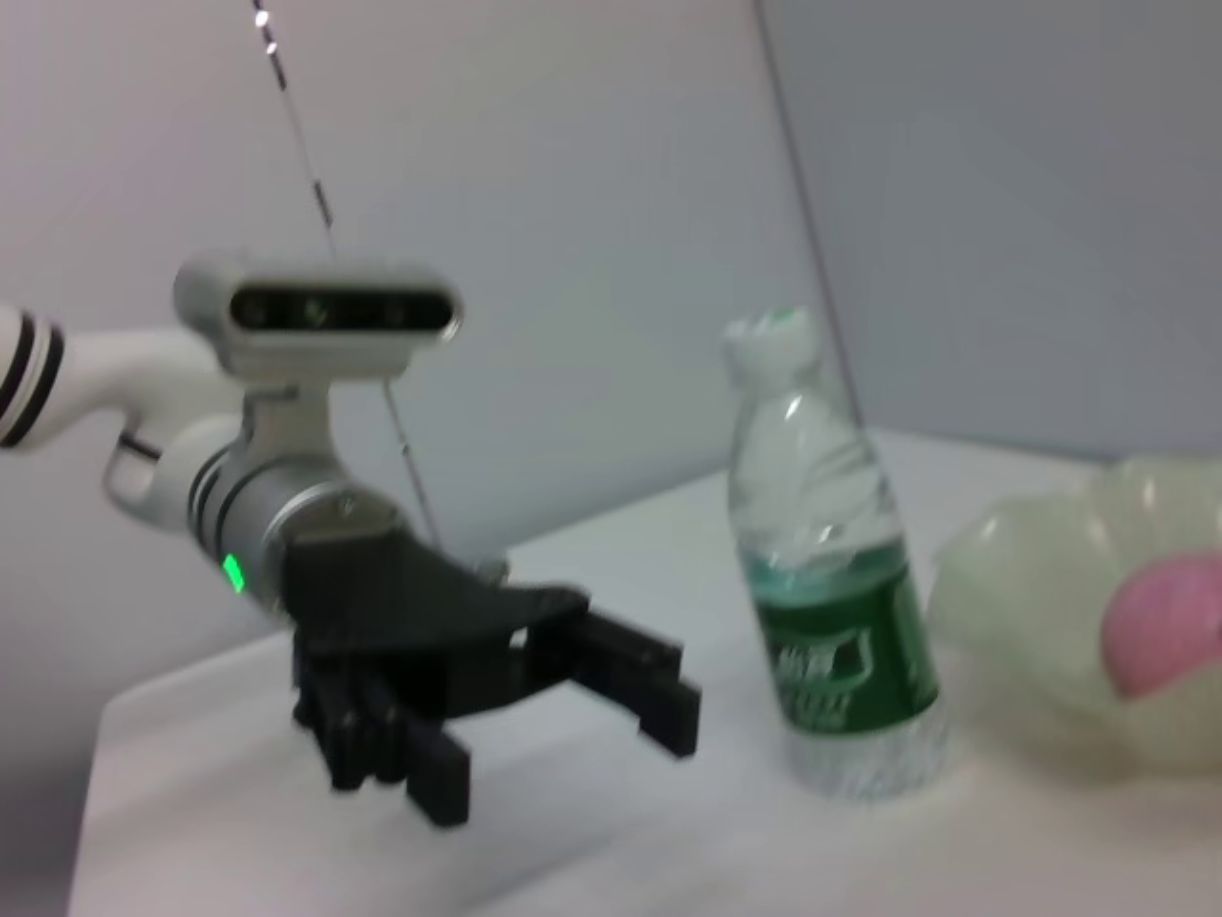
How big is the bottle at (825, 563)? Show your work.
Actual size ≈ 17.9 cm
Edge pixels: (764, 316), (884, 798)
Size in the image = sqrt((884 - 764)^2 + (798 - 316)^2) = 497 px
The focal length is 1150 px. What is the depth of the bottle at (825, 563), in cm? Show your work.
Depth = focal length * actual size / size in the image = 1150 * 17.9 / 497 = 41.4 cm
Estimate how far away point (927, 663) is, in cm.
41.7
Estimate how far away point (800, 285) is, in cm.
93.5
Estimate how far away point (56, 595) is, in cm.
77.9
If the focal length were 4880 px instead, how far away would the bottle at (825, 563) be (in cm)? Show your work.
Depth = focal length * actual size / size in the image = 4880 * 17.9 / 497 = 175.8 cm
